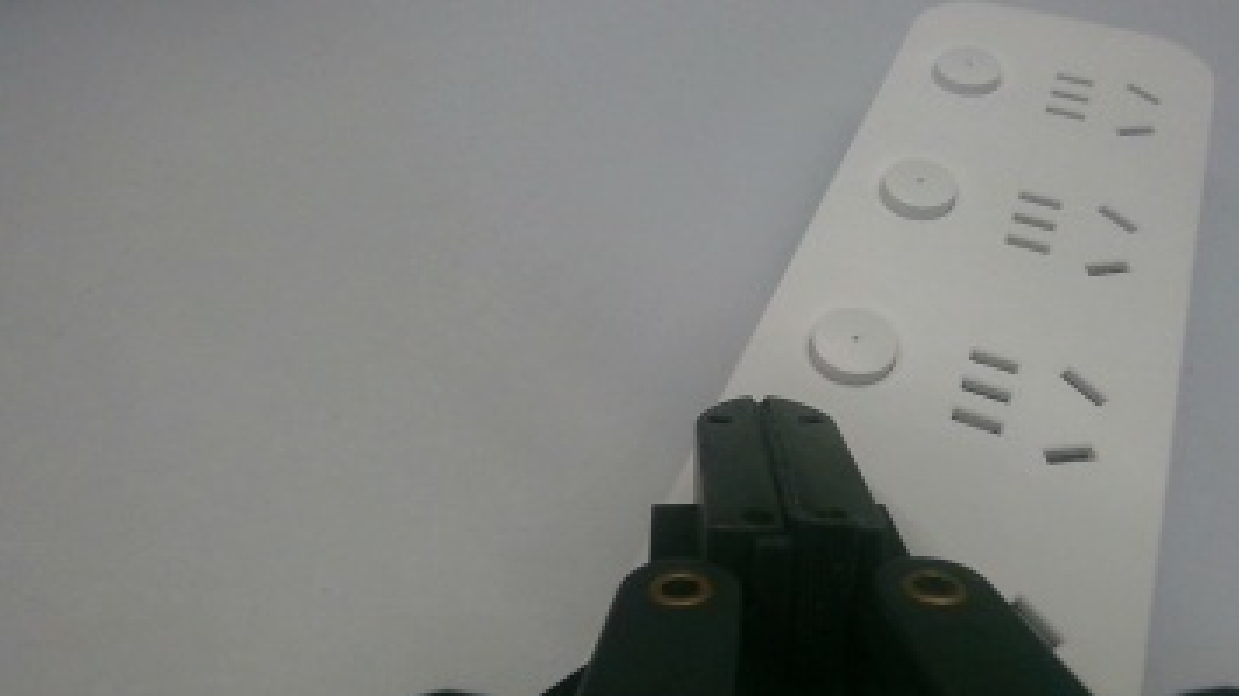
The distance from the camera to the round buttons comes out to 5in.
